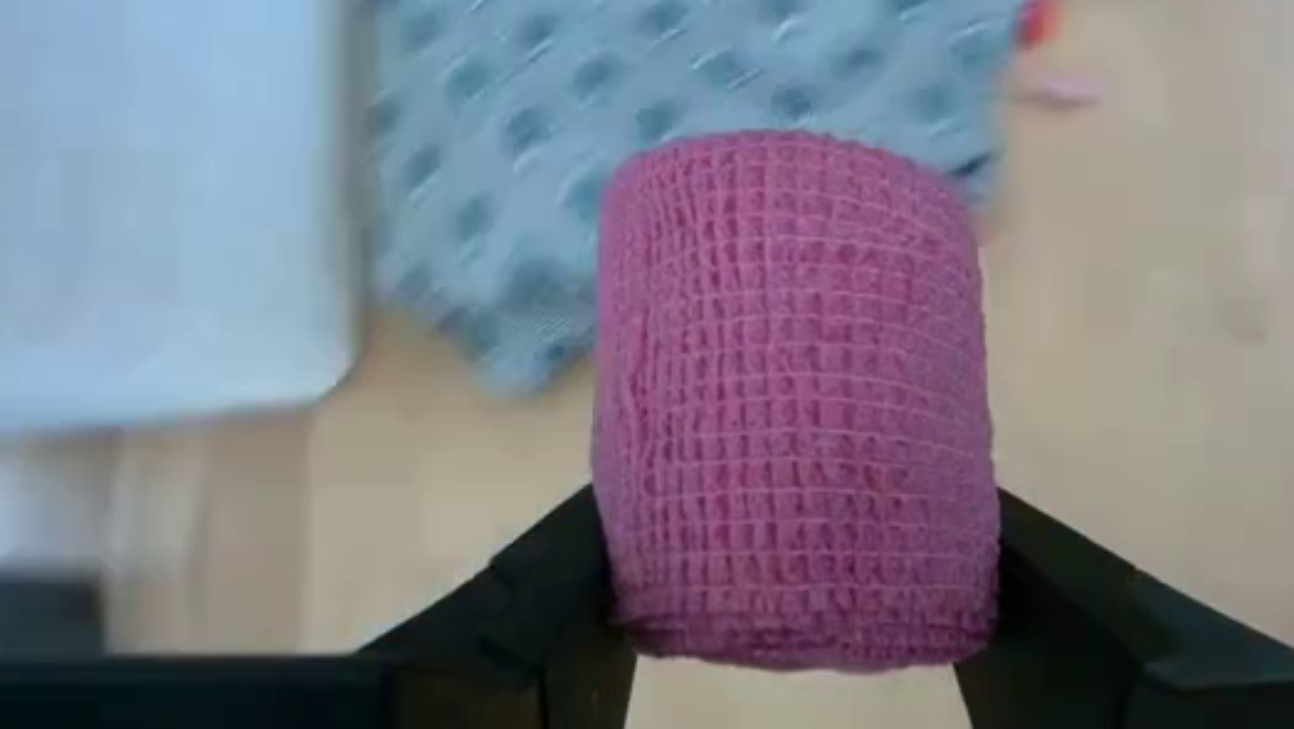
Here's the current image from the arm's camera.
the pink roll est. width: 4.4 cm
